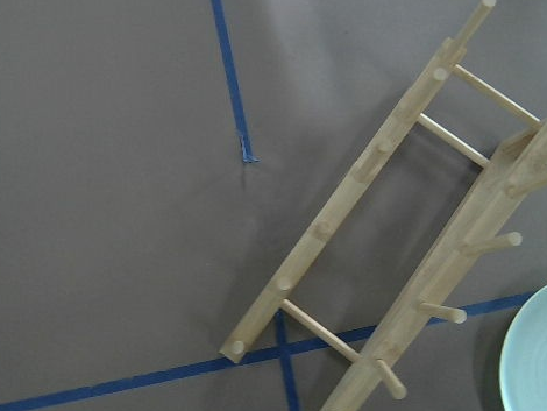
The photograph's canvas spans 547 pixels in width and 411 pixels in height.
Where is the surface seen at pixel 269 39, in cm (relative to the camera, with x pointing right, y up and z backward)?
(-0.4, 16.4, -52.9)

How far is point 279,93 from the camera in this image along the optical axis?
51.9cm

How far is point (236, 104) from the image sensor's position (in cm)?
51.4

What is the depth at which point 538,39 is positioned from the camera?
54.3 cm

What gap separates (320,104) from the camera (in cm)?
51.9

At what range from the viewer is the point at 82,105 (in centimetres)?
50.6

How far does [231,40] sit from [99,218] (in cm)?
21.3

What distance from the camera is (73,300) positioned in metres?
0.47

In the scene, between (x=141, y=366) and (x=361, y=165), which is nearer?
(x=361, y=165)

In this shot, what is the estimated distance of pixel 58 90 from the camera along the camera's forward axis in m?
0.51

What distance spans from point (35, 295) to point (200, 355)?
0.15 metres

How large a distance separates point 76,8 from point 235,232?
27.2cm

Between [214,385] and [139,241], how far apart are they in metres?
0.14

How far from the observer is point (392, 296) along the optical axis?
49.0 centimetres

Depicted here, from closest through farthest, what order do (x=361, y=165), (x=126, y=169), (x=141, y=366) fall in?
(x=361, y=165) → (x=141, y=366) → (x=126, y=169)

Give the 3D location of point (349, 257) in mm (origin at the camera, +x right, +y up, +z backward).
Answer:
(69, -48, -493)

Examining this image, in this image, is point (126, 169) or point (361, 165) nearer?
point (361, 165)

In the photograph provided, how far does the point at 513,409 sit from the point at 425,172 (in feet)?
0.72

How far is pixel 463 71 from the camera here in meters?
0.50

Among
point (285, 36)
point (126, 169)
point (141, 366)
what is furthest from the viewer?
point (285, 36)

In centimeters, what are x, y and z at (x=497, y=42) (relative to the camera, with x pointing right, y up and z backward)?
(22.4, 16.3, -54.1)

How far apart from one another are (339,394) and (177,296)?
0.529 ft

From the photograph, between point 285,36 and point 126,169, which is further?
point 285,36
